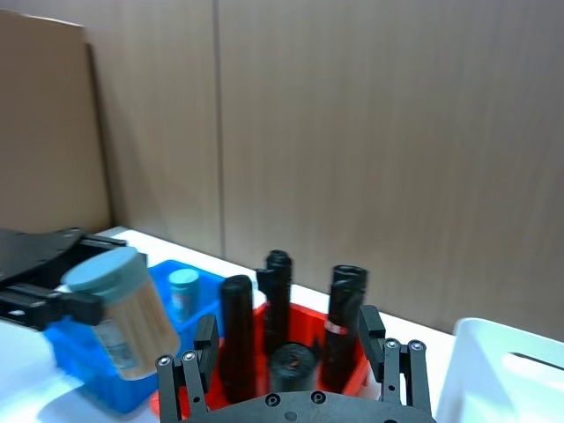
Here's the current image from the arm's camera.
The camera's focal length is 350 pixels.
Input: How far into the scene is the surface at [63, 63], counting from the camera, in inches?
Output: The surface at [63, 63] sits about 31.0in away.
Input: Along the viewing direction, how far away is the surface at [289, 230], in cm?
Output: 68.7cm.
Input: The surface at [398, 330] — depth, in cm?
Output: Looks like 58.6cm.
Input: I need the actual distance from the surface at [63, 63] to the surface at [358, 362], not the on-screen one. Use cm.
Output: Estimated: 87.2cm.
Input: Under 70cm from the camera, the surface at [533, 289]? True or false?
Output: true
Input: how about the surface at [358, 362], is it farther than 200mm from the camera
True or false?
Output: true
